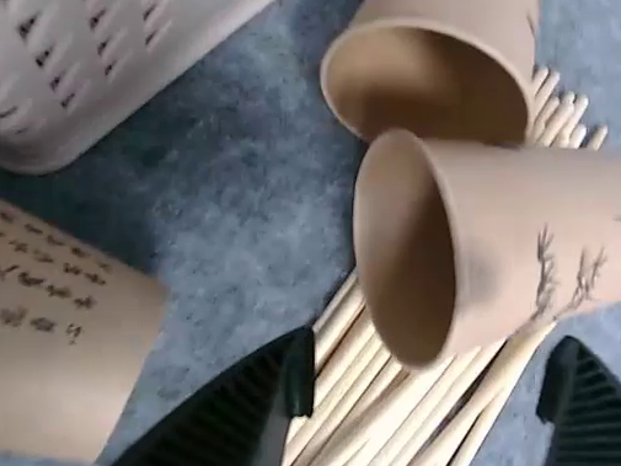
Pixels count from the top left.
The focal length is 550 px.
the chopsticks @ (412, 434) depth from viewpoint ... 21.3 centimetres
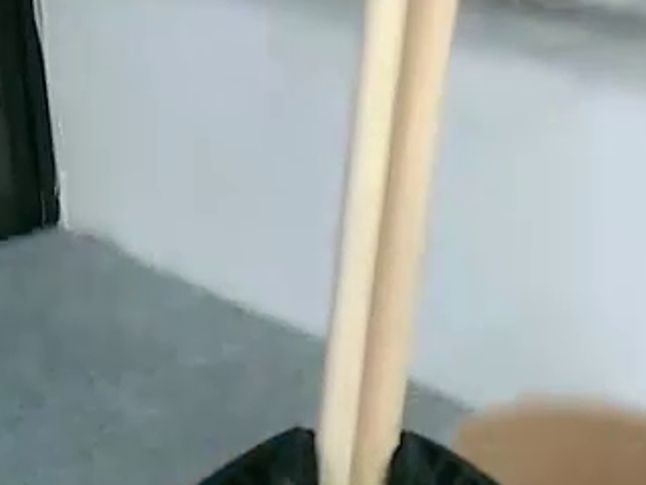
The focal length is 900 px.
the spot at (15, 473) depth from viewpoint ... 43.0 centimetres
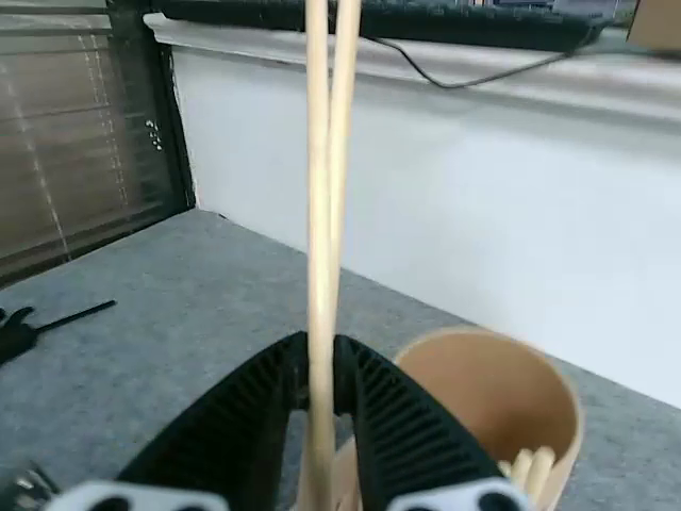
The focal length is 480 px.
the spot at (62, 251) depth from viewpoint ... 64.4 centimetres
